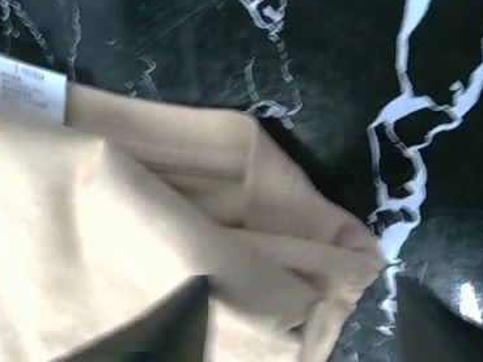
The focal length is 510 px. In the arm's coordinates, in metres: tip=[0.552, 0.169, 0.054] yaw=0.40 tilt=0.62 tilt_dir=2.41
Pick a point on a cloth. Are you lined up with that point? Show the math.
Cloth: pixel (35, 231)
Going straight down, the gripper lands at: (309, 277)
Gap right in the picture ≈ -0.103 m
Gap up in the picture ≈ 0.006 m
Picture right, in the arm's axes = (cos(yaw), sin(yaw)) = (cos(0.40), sin(0.40)) = (0.921, 0.389)
Picture up, in the arm's axes = (-sin(yaw), cos(yaw)) = (-0.389, 0.921)
Move = gap right × picture right + gap up × picture up = -0.103 × (0.921, 0.389) + 0.006 × (-0.389, 0.921) = (-0.097, -0.035) m
Target = tip + move = (0.552, 0.169) + (-0.097, -0.035) = (0.455, 0.134) m
Distance to move = √((-0.097)² + (-0.035)²) = 0.103 m
Lined up (within 0.02 m)? 0.103 ≥ 0.02, so no
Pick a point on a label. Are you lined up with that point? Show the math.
Label: pixel (35, 88)
Going straight down, the gripper lands at: (309, 277)
Gap right in the picture ≈ -0.117 m
Gap up in the picture ≈ 0.054 m
Picture right, in the arm's axes = (cos(yaw), sin(yaw)) = (cos(0.40), sin(0.40)) = (0.921, 0.389)
Picture up, in the arm's axes = (-sin(yaw), cos(yaw)) = (-0.389, 0.921)
Move = gap right × picture right + gap up × picture up = -0.117 × (0.921, 0.389) + 0.054 × (-0.389, 0.921) = (-0.129, 0.004) m
Target = tip + move = (0.552, 0.169) + (-0.129, 0.004) = (0.423, 0.173) m
Distance to move = √((-0.129)² + 0.004²) = 0.129 m
Lined up (within 0.02 m)? 0.129 ≥ 0.02, so no
